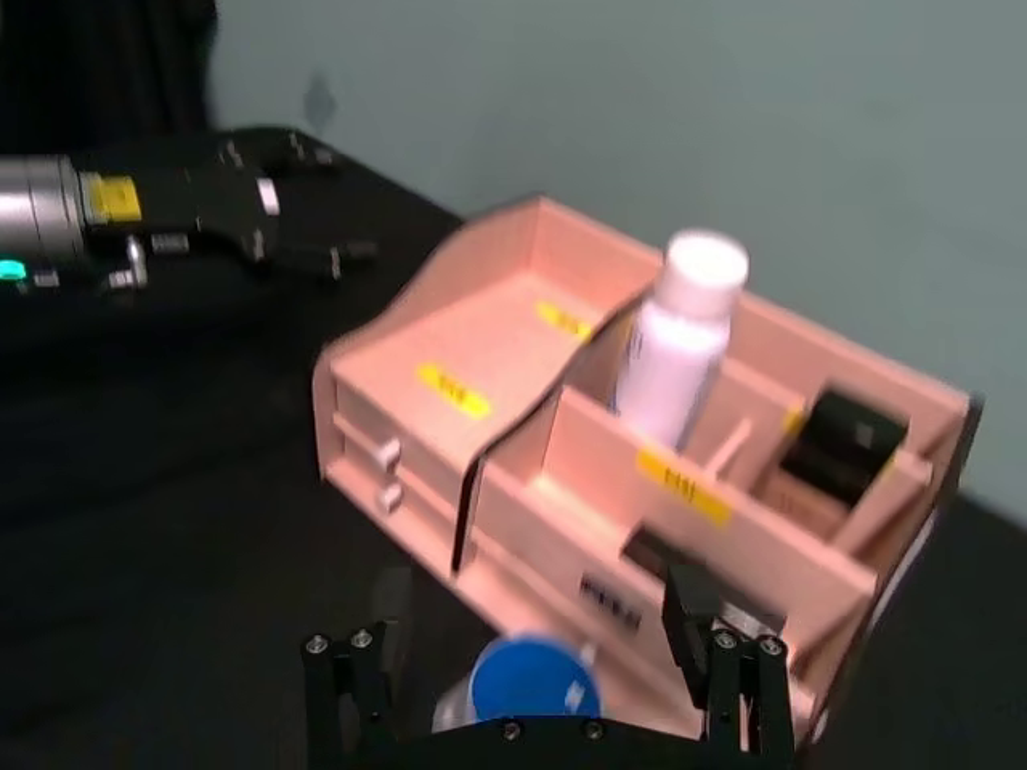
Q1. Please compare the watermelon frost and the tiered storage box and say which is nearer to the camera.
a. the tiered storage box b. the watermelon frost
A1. b

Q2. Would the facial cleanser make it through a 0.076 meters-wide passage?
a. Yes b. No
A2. a

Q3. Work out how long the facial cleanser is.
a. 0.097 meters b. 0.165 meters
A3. a

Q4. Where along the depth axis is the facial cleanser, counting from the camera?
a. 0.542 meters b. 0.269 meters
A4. b

